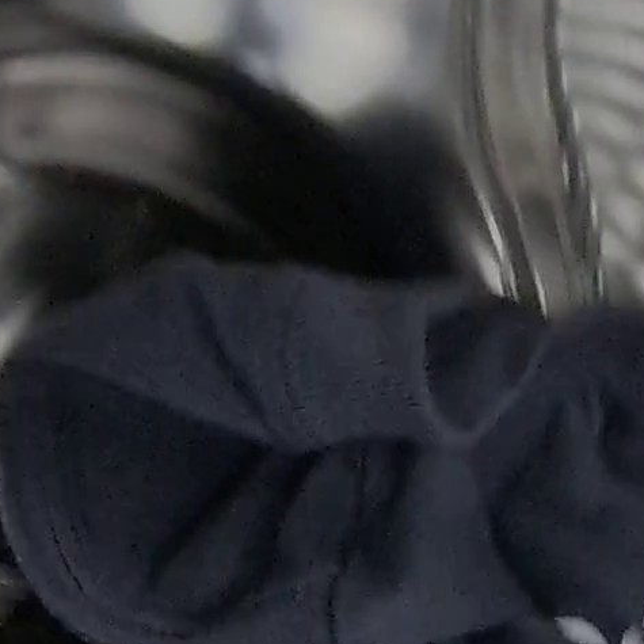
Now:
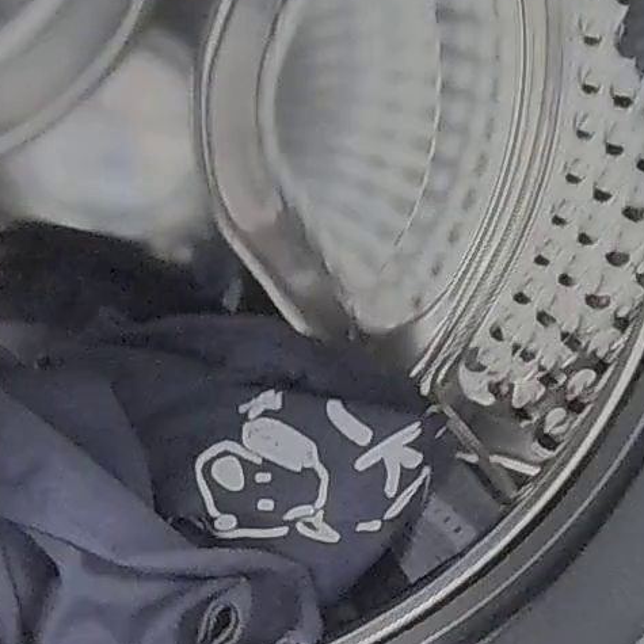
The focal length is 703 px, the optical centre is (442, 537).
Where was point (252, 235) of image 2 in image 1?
[510, 195]
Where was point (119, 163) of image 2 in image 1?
out of view
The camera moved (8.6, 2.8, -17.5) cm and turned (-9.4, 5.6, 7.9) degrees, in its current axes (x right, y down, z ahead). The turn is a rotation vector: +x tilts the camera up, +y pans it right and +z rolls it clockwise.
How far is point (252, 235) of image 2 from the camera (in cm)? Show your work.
Same point in image 1: (510, 195)
Lens distortion: too large to triangulate
Estimated depth ≈ 34.3 cm
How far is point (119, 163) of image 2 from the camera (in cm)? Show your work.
Same point in image 1: out of view, so can't triangulate
Estimated depth ≈ 28.6 cm
